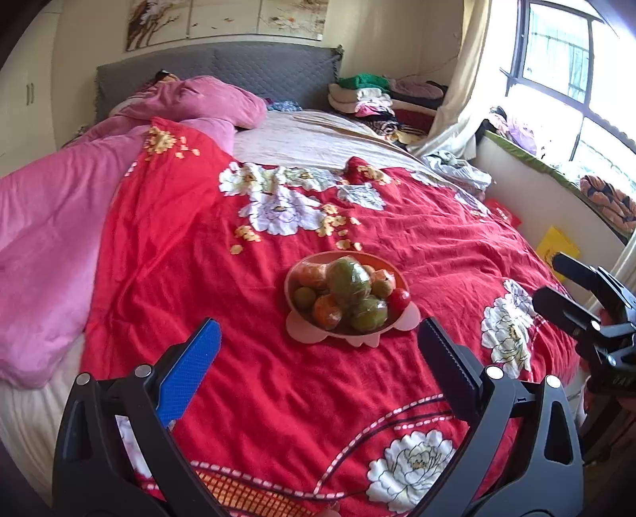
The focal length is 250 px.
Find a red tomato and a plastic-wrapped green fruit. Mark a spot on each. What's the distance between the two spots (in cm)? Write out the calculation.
Red tomato: pixel (398, 300), depth: about 27.1 cm
Plastic-wrapped green fruit: pixel (369, 315), depth: about 25.5 cm
Offset in the image plane: about 3.9 cm
Depth offset = 27.1 - 25.5 = 1.6 cm
Straight-line distance = sqrt(offset in the image plane^2 + depth offset^2) = sqrt(3.9^2 + 1.6^2) = 4.2 cm
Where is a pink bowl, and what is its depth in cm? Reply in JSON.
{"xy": [301, 329], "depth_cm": 24.7}
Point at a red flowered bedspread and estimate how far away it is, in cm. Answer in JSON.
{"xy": [288, 428], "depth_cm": 17.4}
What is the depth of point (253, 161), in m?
0.647
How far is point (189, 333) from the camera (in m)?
0.235
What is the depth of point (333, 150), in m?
0.828
